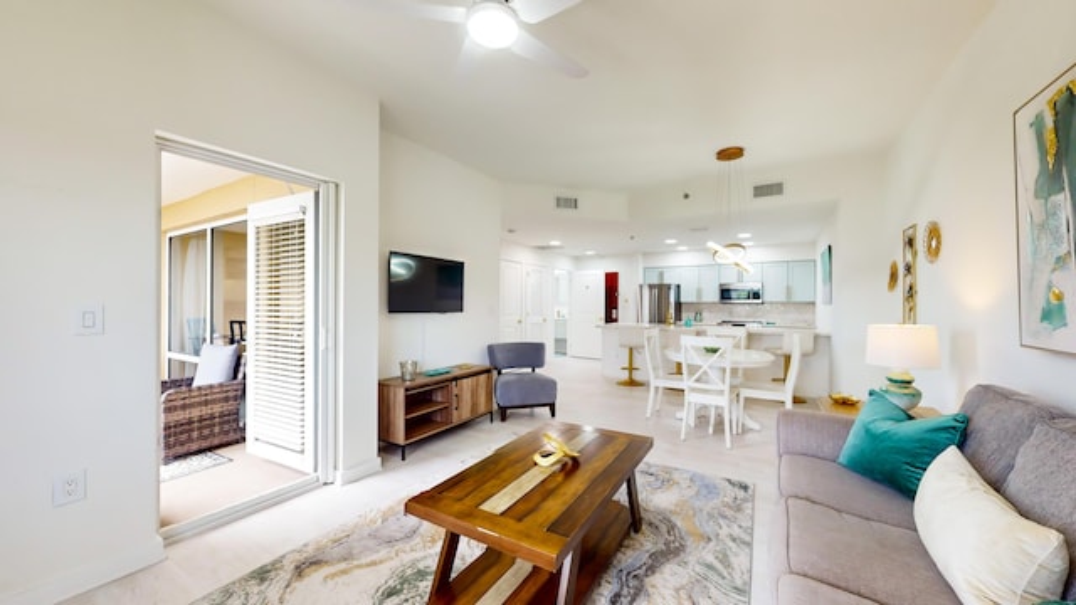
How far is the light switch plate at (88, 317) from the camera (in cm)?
181.2
